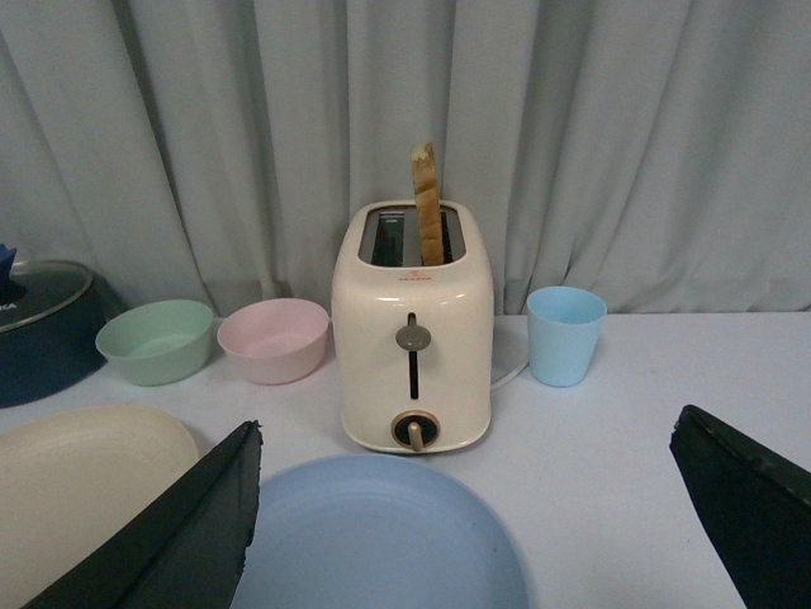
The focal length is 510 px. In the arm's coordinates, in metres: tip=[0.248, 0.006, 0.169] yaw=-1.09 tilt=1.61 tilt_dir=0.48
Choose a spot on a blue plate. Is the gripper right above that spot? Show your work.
Blue plate: at (375, 532)
Going straight down, the gripper lands: below the picture
Offset right in the picture ≈ -0.038 m
Offset up in the picture ≈ 0.169 m
Picture right, in the arm's axes = (cos(yaw), sin(yaw)) = (cos(-1.09), sin(-1.09)) = (0.462, -0.887)
Picture up, in the arm's axes = (-sin(yaw), cos(yaw)) = (0.887, 0.462)
Move = offset right × picture right + offset up × picture up = -0.038 × (0.462, -0.887) + 0.169 × (0.887, 0.462) = (0.132, 0.112) m
Goal = tip + move = (0.248, 0.006) + (0.132, 0.112) = (0.380, 0.118) m
Distance to move = √(0.132² + 0.112²) = 0.173 m
Lined up (within 0.02 m)? 0.173 ≥ 0.02, so no
